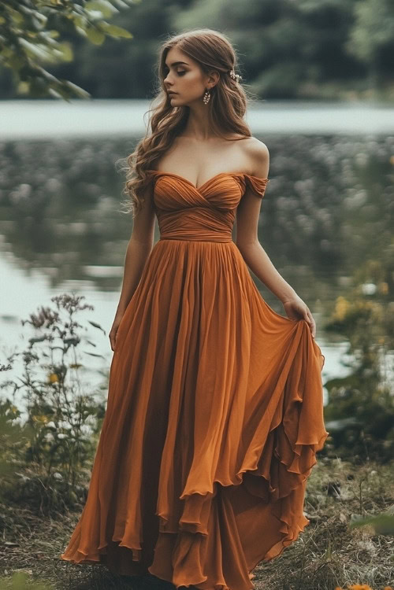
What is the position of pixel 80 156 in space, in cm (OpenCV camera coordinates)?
(-297, -355, 4446)

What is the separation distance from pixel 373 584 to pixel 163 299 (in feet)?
4.13

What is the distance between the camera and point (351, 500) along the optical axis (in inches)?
296

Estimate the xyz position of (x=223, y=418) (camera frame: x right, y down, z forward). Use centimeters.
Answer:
(8, 40, 558)

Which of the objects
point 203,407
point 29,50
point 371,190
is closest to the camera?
point 203,407

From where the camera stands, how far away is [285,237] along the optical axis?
2209 centimetres

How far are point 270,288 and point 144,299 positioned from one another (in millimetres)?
475

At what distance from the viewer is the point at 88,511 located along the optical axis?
5.83m

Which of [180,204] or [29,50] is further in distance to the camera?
[29,50]

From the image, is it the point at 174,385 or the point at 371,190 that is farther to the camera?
the point at 371,190

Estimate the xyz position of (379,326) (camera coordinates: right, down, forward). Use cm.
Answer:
(99, 17, 945)

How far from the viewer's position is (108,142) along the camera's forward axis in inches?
1981

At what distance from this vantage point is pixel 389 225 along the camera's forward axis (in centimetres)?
2159

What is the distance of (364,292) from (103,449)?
4271 millimetres

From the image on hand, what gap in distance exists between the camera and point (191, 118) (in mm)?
5905

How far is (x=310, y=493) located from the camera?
25.0 feet

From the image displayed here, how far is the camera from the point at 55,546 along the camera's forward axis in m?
6.85

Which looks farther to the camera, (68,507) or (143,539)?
(68,507)

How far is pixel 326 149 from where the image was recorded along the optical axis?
44.1 m

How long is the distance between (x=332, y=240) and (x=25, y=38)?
13.9m

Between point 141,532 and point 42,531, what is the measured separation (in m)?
1.58

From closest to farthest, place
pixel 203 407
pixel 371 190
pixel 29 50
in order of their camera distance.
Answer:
1. pixel 203 407
2. pixel 29 50
3. pixel 371 190

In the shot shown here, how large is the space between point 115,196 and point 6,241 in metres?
8.15
